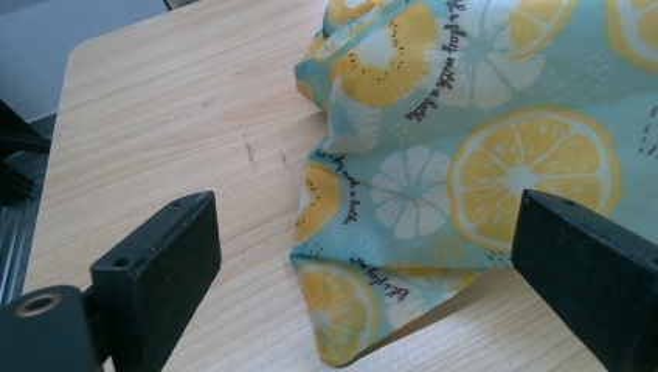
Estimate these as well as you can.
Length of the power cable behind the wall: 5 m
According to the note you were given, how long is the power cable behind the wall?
5 m
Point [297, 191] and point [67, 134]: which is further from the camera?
point [67, 134]
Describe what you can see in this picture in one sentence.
A crumpled light teal cloth printed with yellow and white fruit slices lies on a pale wooden table, with the dark jaws of a gripper open in the foreground.
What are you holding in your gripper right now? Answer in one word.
Nothing
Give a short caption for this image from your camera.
Fruit-print cloth on a light wooden table in front of an open gripper.
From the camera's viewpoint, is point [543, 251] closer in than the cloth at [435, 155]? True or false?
true
